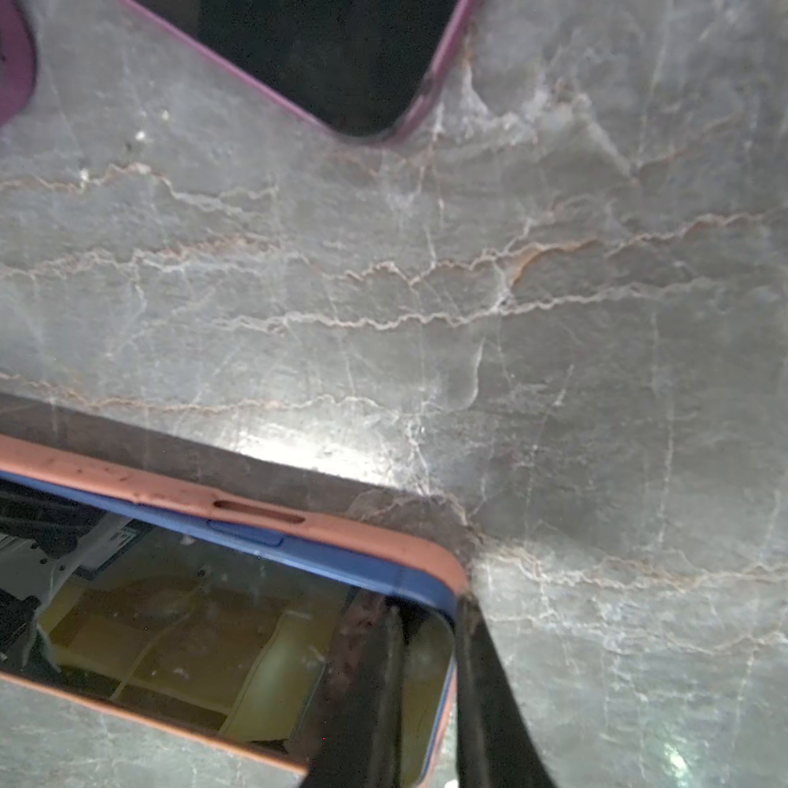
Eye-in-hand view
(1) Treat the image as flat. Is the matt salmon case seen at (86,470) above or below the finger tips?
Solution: above
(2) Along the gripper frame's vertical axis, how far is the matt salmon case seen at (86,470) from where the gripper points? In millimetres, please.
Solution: 21mm up
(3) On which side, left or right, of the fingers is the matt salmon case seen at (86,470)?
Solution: left
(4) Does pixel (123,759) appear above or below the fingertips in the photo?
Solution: below
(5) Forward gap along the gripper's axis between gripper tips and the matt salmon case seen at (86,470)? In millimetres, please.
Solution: 25mm
